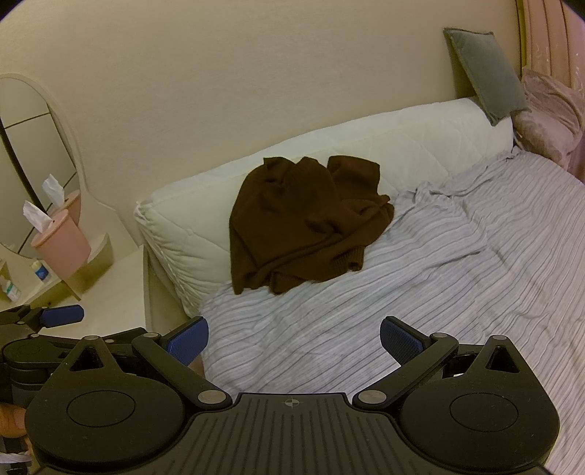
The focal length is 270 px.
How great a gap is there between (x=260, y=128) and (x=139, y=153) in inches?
9.69

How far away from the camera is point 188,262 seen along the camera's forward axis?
0.480 meters

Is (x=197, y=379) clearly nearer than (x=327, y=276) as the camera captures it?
Yes

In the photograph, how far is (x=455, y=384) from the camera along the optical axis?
57mm

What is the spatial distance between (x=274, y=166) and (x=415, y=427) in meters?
0.465

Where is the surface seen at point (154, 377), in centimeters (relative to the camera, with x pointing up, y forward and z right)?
(-3.7, 6.9, -4.3)

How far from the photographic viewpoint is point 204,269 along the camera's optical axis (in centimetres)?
48.2

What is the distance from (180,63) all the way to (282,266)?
0.400m

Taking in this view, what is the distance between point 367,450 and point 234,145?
1.808ft

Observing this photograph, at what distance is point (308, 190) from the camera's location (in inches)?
17.77

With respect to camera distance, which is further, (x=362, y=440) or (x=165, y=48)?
(x=165, y=48)

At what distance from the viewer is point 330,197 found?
45.5 centimetres

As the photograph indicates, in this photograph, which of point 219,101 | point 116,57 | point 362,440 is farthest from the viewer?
point 219,101

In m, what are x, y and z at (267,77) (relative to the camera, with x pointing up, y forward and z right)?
(0.340, 0.444, -0.056)

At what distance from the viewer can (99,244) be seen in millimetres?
465

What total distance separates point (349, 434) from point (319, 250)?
37.7 centimetres

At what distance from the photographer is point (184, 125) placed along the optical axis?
435mm

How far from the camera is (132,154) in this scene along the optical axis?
0.418 meters

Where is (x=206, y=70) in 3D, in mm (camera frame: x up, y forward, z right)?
(327, 386, -160)

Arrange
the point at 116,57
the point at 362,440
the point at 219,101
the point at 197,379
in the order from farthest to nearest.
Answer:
the point at 219,101 > the point at 116,57 > the point at 197,379 > the point at 362,440

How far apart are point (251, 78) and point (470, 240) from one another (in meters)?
0.497

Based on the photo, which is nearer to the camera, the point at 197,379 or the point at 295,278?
the point at 197,379

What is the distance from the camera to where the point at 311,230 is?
1.431 feet
